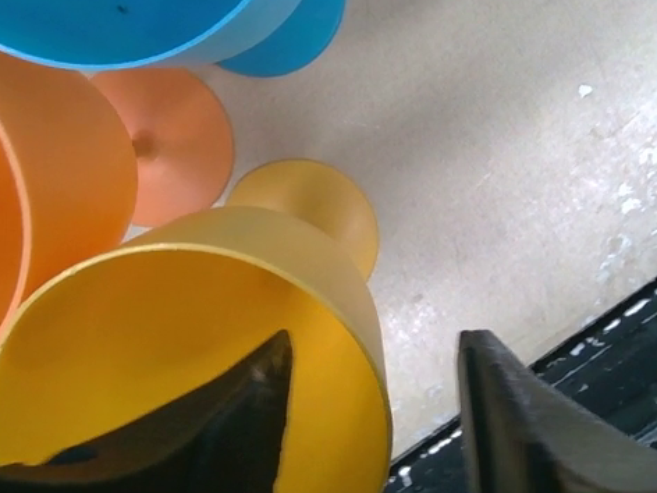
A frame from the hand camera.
Query: To centre the yellow cup at column 151, row 318, which direction would be counterproductive to pan, right or left?
Result: right
Query: If air were blown at the yellow cup at column 151, row 318 from the outside inward toward the photo's middle, which way would the yellow cup at column 151, row 318 be pushed, left or right?
Result: right
